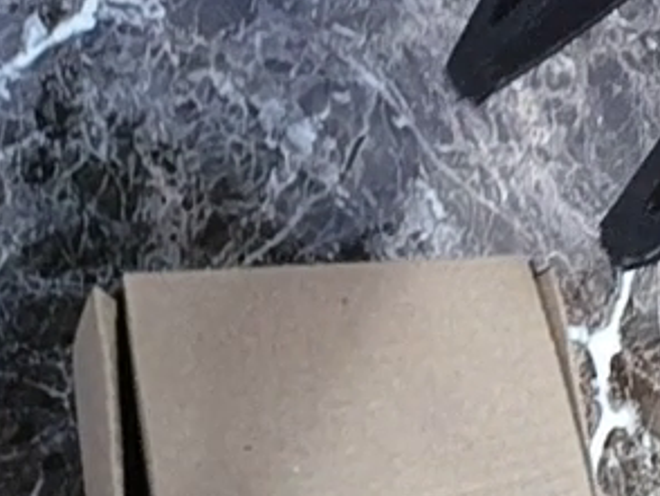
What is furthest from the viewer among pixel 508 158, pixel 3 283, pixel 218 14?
pixel 508 158

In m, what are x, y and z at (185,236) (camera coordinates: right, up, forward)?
(-0.043, 0.003, 0.227)

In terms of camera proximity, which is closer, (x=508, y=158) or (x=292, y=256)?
(x=292, y=256)

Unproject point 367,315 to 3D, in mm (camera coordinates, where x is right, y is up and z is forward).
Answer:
(8, -14, 165)

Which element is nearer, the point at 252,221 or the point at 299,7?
the point at 252,221

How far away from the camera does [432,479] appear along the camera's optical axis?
6.09 inches

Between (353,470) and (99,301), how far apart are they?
61 mm

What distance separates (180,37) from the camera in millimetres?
254

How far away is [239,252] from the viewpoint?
232mm

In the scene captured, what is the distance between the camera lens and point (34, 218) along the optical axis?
8.34 inches

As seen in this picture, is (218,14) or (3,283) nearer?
(3,283)

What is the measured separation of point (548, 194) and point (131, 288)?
0.19 metres

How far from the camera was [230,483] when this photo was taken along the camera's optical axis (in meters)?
0.14

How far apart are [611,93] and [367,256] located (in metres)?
0.16

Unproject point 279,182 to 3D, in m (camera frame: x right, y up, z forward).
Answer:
(-0.016, 0.021, 0.246)

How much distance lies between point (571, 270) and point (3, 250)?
196 mm

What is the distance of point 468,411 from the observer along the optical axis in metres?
0.17

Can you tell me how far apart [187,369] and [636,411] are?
18.9 centimetres

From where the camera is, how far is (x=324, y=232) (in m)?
0.24

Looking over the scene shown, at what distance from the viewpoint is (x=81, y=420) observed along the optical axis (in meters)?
0.17

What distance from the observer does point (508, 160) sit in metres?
0.29

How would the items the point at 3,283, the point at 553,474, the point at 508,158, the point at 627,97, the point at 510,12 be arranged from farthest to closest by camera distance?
the point at 627,97
the point at 508,158
the point at 3,283
the point at 553,474
the point at 510,12

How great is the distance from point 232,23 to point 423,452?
0.559ft
